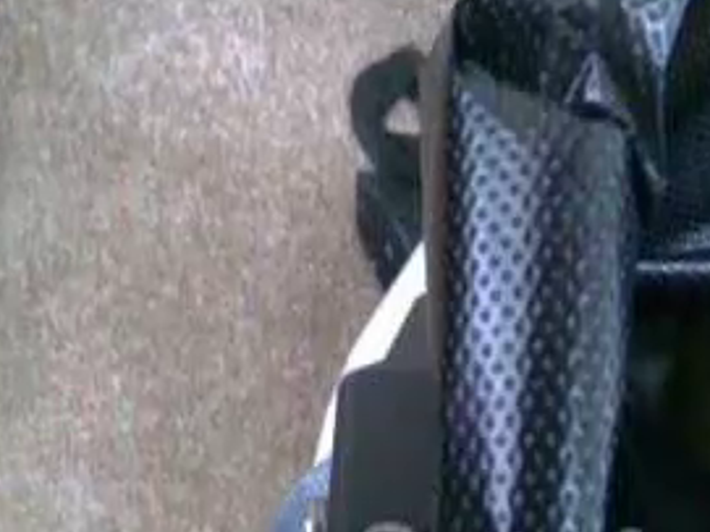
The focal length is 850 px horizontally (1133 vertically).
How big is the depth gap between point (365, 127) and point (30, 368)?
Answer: Point (365, 127) is 8.7 cm farther back.
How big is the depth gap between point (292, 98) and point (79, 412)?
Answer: Point (292, 98) is 8.0 cm farther back.
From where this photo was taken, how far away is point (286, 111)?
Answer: Point (286, 111) sits about 46.1 cm away.
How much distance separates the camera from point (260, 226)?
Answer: 43.8 cm.
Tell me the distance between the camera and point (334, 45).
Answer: About 48.2 cm.
